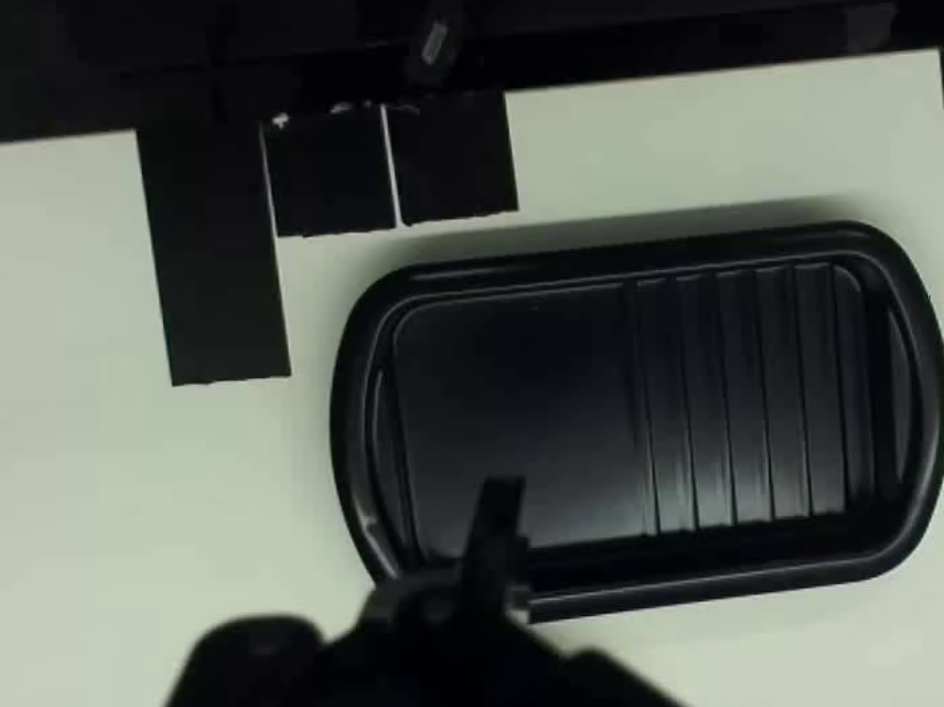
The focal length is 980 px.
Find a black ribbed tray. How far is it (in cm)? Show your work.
Pixel: (694, 378)
Edges: (622, 247), (660, 604)
Apparent size = sqrt((660 - 622)^2 + (604 - 247)^2) = 359 px
True size: about 15.8 cm
Distance from the camera = focal length * true size / apparent size = 980 * 15.8 / 359 = 43.1 cm
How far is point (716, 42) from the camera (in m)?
0.440
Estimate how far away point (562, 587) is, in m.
0.430
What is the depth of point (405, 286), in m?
0.413
